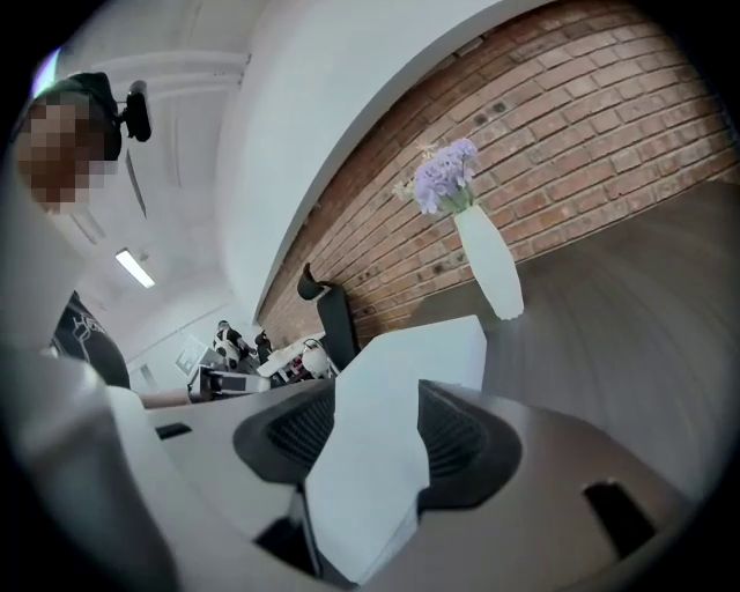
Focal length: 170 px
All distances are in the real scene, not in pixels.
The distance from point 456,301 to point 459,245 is 199 mm.
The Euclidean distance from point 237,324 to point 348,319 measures 3723 mm.
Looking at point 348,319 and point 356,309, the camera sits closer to point 348,319.
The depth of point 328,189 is 782 mm.
